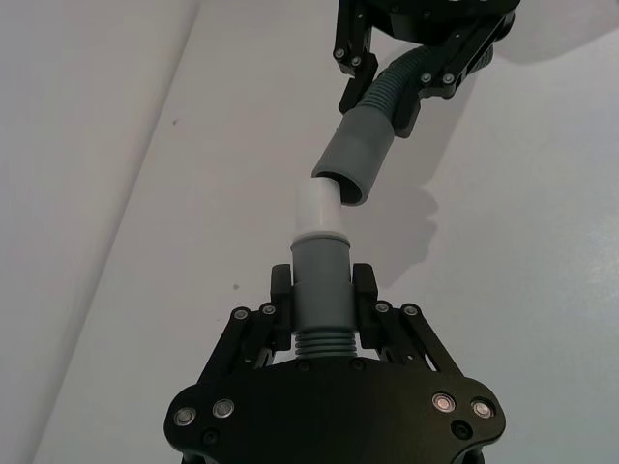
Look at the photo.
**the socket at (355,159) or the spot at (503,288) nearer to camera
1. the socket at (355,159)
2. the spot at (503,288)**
1

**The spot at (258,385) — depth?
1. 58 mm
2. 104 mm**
2

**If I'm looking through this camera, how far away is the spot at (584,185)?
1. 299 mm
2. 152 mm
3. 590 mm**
1

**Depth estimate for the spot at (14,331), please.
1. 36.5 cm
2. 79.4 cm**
1

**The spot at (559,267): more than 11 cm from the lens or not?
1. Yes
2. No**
1

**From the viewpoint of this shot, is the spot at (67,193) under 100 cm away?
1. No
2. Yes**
2

